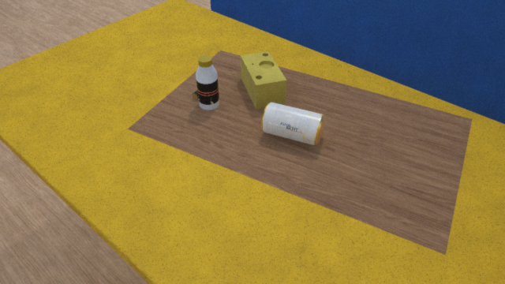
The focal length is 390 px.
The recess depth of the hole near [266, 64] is 0.4 in.
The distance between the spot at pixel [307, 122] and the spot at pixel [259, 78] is 7.4 in.
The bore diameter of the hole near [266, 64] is 1.4 in.
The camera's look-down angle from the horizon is 42°.
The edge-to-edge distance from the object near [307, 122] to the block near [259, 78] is 1.9 in.
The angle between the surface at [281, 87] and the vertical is 0°.
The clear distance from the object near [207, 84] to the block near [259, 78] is 3.0 in.
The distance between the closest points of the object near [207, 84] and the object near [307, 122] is 5.2 in.
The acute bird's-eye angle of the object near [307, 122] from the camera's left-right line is 22°.
